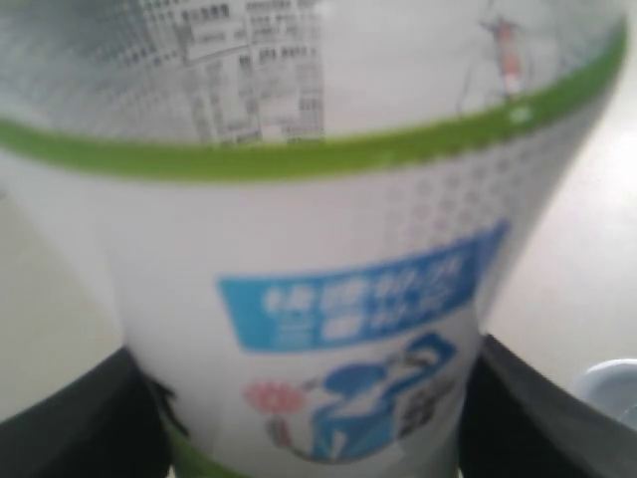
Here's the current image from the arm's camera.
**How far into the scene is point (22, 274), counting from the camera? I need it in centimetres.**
22.6 cm

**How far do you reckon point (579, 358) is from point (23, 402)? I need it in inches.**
7.8 in

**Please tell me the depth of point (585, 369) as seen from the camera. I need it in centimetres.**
17.3 cm

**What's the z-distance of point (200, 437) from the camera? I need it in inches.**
2.6 in

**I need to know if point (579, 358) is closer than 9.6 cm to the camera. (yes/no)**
no

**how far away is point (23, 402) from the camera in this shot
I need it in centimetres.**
17.5 cm

